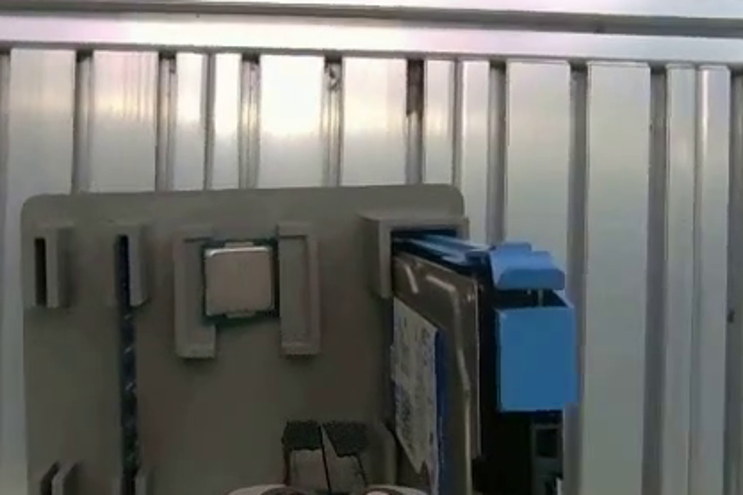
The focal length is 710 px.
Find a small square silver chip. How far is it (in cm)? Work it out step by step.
Location: (237, 276)
Opposite edges: (239, 244), (239, 317)
Size in the image = 317 - 244 = 73 px
True size ≈ 3.3 cm
Depth = focal length * true size / size in the image = 710 * 3.3 / 73 = 32.1 cm
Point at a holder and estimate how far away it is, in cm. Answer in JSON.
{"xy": [244, 396], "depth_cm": 32.8}
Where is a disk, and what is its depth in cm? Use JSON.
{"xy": [440, 362], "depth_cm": 21.8}
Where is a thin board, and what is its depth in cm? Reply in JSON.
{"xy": [129, 373], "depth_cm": 31.6}
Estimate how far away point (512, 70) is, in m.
0.344
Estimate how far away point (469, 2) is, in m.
0.343
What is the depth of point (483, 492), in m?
0.184
